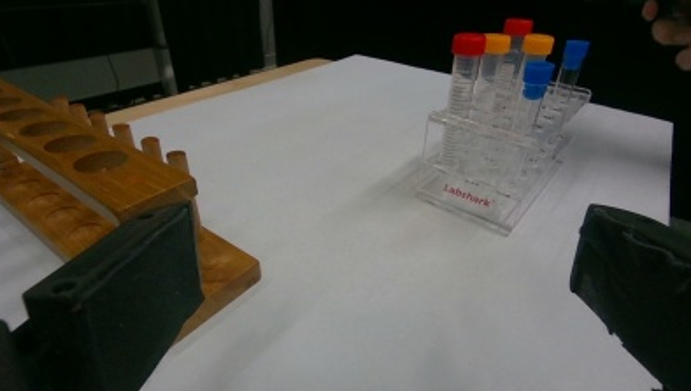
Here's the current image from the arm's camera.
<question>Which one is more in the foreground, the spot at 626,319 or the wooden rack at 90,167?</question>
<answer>That would be the spot at 626,319.</answer>
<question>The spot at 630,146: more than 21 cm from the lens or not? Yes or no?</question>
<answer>Yes.</answer>
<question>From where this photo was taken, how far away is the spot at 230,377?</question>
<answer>That's 17.9 cm.</answer>
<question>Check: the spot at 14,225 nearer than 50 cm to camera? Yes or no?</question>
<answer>Yes.</answer>
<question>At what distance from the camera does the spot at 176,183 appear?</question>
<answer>Maybe 16.2 cm.</answer>
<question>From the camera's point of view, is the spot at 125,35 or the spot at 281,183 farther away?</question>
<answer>It's the spot at 125,35.</answer>
